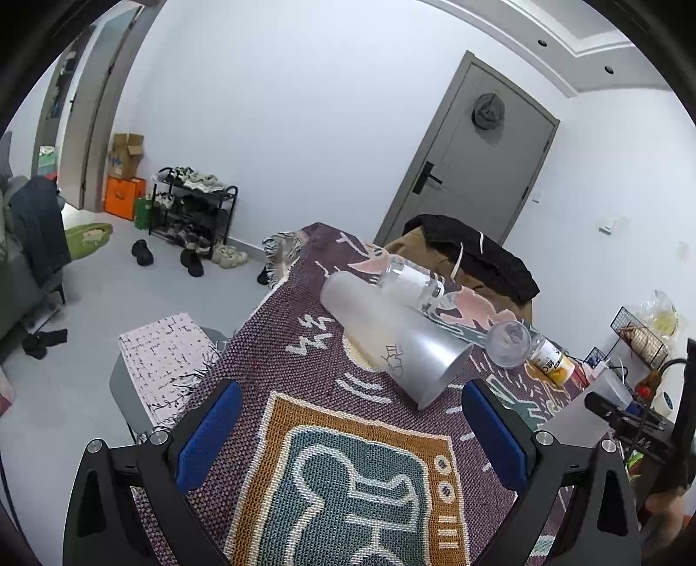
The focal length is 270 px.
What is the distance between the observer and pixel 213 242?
1.61 meters

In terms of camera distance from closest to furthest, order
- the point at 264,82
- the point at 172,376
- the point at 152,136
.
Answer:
the point at 172,376 < the point at 264,82 < the point at 152,136

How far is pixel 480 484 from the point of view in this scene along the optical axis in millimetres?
196

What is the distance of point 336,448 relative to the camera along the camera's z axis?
188 mm

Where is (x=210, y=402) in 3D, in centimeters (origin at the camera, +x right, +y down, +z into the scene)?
(-5.2, 3.7, 8.6)

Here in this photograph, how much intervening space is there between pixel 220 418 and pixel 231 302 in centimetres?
148.1

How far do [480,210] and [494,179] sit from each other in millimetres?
263

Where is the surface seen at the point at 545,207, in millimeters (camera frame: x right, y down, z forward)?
(1289, -626, 1343)

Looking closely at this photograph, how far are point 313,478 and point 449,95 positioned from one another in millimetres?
1954

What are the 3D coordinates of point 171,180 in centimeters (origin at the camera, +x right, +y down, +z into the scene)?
(-119.1, -81.6, 135.4)

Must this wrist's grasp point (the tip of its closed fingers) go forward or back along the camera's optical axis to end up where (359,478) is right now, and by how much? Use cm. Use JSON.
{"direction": "forward", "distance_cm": 4.1}

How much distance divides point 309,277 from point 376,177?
1.49 metres

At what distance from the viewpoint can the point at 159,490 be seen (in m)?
0.04

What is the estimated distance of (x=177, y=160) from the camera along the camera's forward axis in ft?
4.91

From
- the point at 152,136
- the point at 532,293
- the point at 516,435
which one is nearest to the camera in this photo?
the point at 516,435

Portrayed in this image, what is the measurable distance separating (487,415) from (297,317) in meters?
0.23

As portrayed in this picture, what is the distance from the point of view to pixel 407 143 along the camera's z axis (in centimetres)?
147.3

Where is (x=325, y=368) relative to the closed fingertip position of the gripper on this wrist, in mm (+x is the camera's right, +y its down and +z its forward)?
(-25, 31, 132)

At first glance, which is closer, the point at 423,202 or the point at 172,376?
the point at 172,376

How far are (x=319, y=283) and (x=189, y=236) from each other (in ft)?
5.36

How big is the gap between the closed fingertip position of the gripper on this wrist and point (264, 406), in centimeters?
10.2

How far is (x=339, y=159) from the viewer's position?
154.6 centimetres

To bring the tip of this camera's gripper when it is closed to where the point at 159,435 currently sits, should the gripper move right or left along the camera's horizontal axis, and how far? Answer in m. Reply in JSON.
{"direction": "left", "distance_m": 0.062}

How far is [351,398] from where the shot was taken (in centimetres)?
24.2

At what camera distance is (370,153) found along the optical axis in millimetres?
1521

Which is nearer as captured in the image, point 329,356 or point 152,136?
point 329,356

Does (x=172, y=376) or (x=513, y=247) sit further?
(x=513, y=247)
